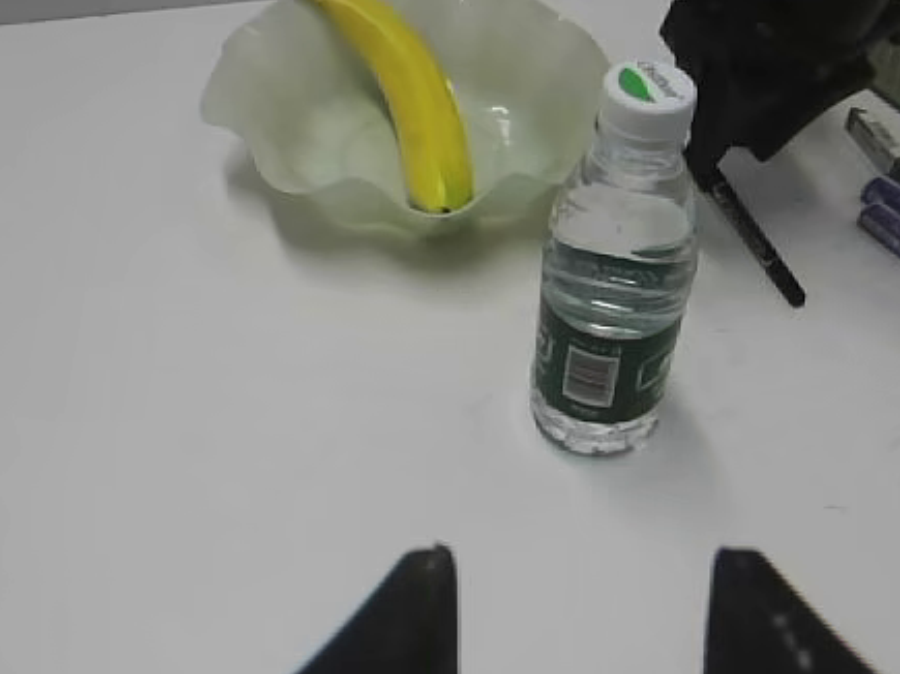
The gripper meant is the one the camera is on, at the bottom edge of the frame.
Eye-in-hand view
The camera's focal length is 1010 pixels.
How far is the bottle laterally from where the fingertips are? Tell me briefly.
Just about 1.8 cm to the right.
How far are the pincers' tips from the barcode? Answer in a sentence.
Distance is 28.1 cm.
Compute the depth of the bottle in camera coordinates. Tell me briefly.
Somewhere near 35.9 cm.
